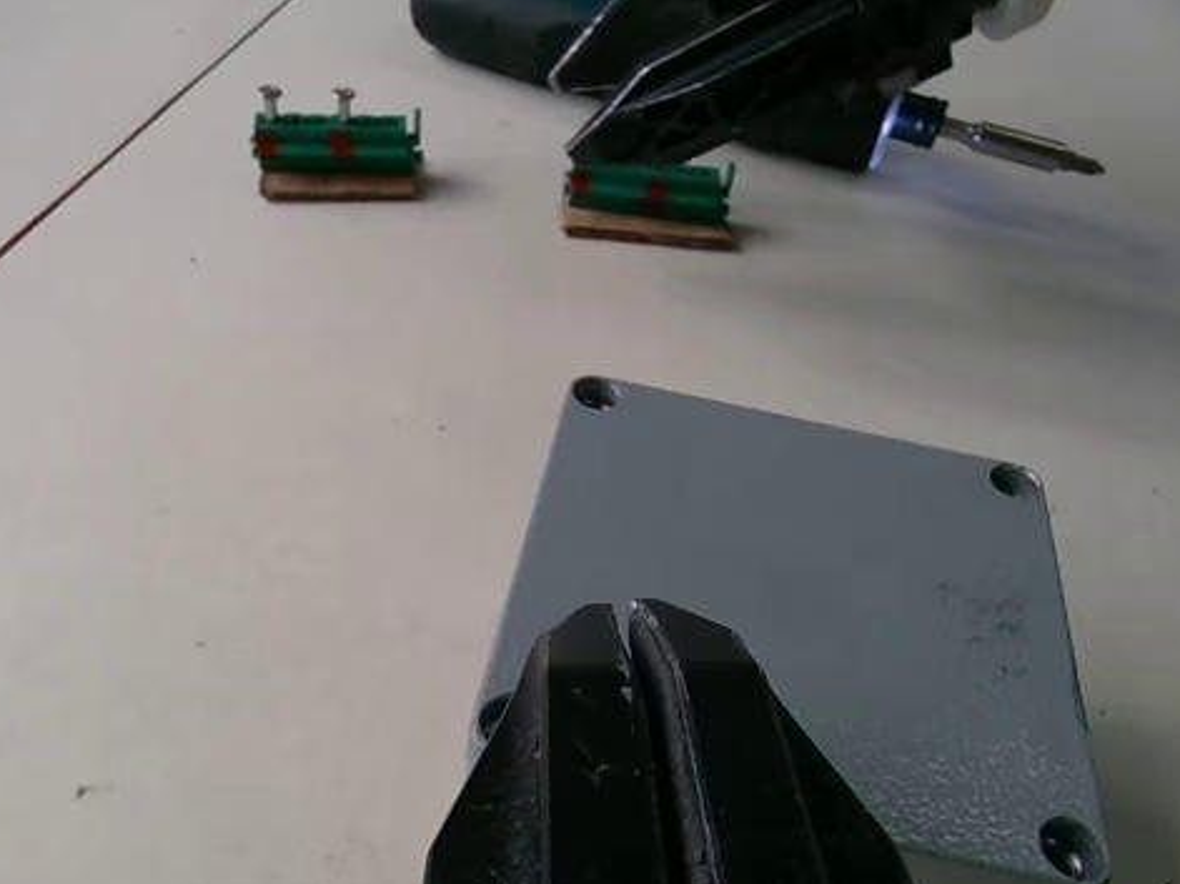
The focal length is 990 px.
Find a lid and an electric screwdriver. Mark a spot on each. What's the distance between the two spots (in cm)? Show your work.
Lid: at (833, 612), depth: about 13.0 cm
Electric screwdriver: at (527, 11), depth: about 32.7 cm
Offset across the image: about 19.3 cm
Depth offset = 32.7 - 13.0 = 19.7 cm
Distance = sqrt(offset across the image^2 + depth offset^2) = sqrt(19.3^2 + 19.7^2) = 27.6 cm
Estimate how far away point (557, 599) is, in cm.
12.9
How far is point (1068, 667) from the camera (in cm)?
13.2
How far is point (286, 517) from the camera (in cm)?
20.9
